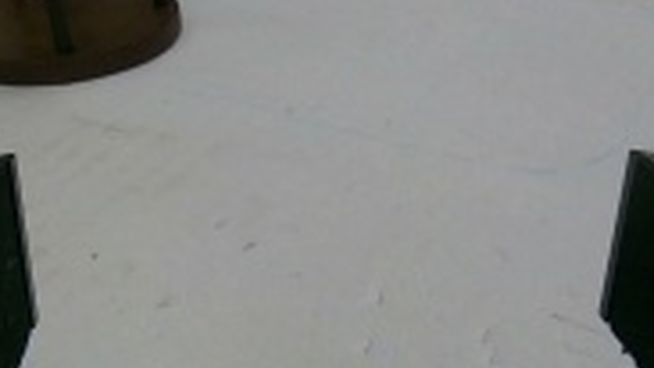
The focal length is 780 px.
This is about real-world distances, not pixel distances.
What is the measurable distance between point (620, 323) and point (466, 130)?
0.567ft

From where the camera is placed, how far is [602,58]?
1.082 feet

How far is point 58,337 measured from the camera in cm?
18.7

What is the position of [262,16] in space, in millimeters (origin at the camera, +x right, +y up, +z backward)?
(-32, 82, -387)

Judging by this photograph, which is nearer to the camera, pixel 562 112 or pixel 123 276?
pixel 123 276

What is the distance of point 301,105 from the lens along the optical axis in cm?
29.9

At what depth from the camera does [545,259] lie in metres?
0.214

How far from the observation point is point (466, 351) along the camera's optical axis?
0.183 m

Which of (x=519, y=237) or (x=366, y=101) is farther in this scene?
(x=366, y=101)

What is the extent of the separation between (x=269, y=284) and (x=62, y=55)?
16.8 cm

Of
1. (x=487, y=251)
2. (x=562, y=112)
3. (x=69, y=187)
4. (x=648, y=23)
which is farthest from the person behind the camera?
(x=648, y=23)

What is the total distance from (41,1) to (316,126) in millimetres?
182

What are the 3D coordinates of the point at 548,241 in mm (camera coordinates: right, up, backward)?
(61, -16, -222)

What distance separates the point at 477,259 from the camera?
0.214m

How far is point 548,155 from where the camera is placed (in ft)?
0.860

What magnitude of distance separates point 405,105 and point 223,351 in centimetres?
14.4

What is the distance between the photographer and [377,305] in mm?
198

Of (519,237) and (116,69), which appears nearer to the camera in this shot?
(519,237)

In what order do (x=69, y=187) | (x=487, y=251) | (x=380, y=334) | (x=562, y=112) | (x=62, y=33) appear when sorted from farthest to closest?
(x=62, y=33), (x=562, y=112), (x=69, y=187), (x=487, y=251), (x=380, y=334)

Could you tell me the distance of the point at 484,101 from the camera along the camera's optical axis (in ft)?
0.977

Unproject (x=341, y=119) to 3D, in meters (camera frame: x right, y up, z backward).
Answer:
(0.005, 0.023, -0.287)

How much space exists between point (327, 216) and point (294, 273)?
0.096 ft

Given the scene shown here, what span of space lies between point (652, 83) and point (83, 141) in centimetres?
21.4
